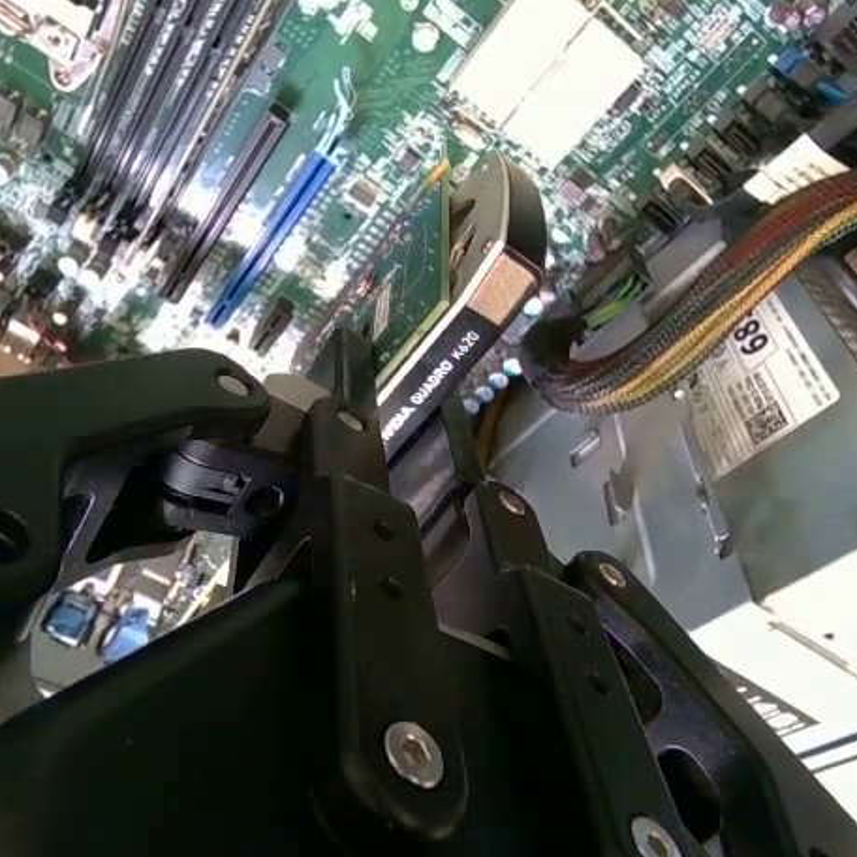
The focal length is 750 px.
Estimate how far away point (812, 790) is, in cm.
8.7
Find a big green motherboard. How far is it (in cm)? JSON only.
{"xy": [51, 166], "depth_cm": 27.6}
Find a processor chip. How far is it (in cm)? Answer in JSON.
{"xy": [549, 68], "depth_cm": 22.9}
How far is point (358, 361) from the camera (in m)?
0.137
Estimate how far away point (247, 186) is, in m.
0.269
